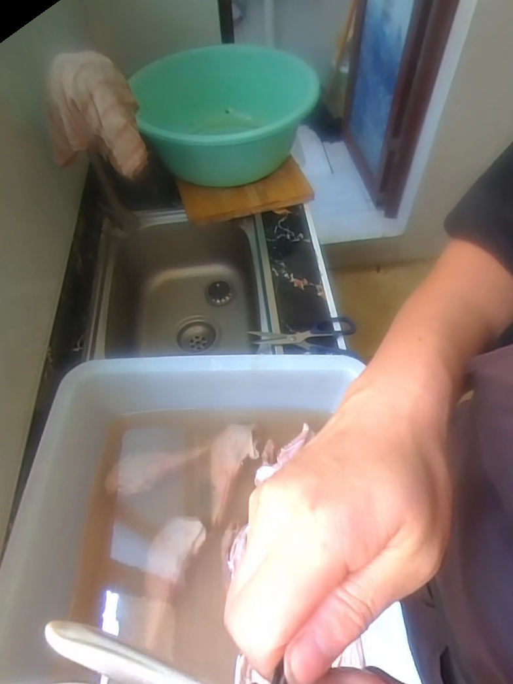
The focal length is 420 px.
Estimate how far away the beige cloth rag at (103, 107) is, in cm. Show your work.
Edges: (95, 51), (122, 176)
Physical span ~ 19.2 cm
Span in the image = sqrt((122 - 95)**2 + (176 - 51)**2) = 128 px
Distance = focal length * physical span / span in the image = 420 * 19.2 / 128 = 63.0 cm
